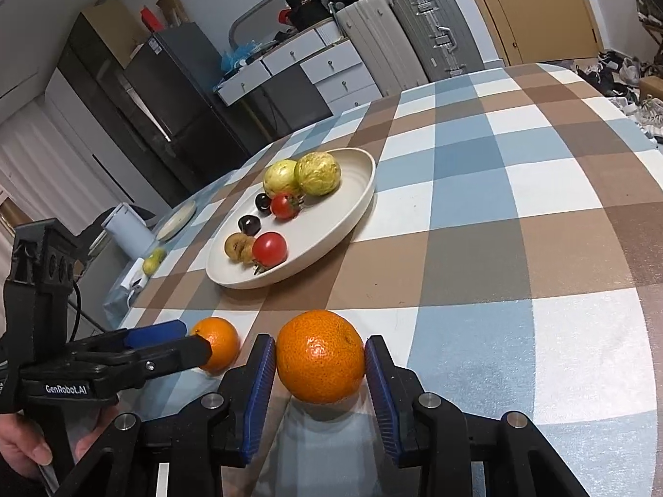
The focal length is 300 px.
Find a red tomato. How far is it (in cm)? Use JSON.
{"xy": [269, 250], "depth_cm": 25.0}
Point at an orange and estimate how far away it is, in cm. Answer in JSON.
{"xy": [320, 355], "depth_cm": 11.3}
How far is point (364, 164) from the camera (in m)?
0.28
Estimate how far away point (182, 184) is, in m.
2.68
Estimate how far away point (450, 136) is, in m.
0.28
